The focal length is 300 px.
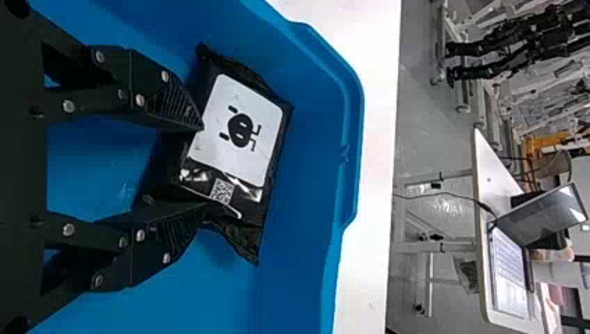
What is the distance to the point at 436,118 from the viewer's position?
2.712m

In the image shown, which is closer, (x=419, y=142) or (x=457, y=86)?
(x=419, y=142)

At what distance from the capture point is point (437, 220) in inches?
96.89

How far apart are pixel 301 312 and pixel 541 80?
5.134 metres

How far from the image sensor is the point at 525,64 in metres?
2.710

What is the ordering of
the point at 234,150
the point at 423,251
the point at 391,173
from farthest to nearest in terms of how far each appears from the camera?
1. the point at 423,251
2. the point at 391,173
3. the point at 234,150

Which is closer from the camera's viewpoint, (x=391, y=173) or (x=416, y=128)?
(x=391, y=173)

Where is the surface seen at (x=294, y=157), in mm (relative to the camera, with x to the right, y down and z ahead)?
(-5, -6, 257)

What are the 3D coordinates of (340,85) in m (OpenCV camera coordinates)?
(0.032, -0.064, 0.242)

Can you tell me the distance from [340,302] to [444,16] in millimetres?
3404

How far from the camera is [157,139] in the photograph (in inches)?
7.65

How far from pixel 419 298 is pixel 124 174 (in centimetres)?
220.3

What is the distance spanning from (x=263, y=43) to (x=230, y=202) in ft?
0.364

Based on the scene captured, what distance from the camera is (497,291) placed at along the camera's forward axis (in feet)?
2.747

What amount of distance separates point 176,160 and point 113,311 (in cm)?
8.9

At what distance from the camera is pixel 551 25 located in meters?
2.354

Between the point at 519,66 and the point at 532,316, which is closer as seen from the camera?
the point at 532,316

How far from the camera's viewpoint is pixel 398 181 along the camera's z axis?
1.246m

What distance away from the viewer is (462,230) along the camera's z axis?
2832 millimetres

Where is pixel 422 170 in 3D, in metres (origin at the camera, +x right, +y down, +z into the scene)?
(0.962, 0.038, 2.368)

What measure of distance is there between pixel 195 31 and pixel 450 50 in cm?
322.5

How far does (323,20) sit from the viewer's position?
1.184 ft

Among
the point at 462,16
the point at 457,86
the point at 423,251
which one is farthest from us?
the point at 462,16
